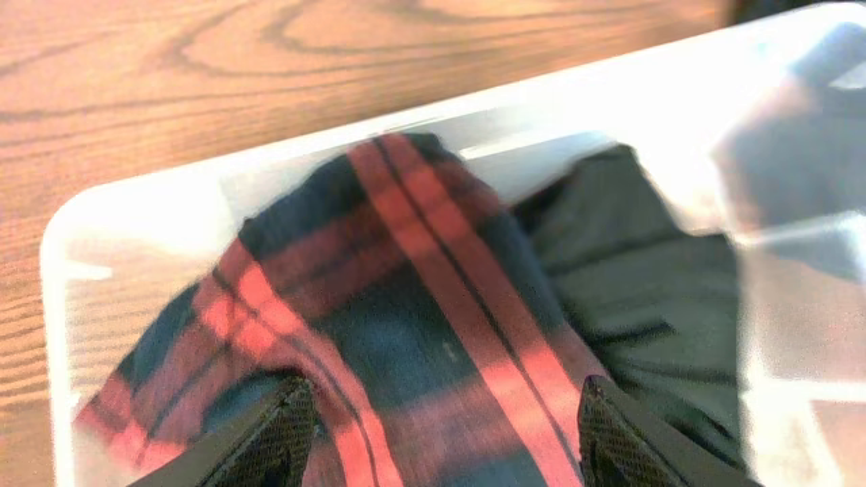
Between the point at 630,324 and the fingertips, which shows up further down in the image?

The fingertips

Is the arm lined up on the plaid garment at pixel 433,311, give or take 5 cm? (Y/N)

Y

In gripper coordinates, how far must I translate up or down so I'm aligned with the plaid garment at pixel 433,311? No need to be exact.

0.03 m down

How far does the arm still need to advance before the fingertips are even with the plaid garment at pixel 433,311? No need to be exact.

Roughly 0.08 m

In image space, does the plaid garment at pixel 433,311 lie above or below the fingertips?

Above

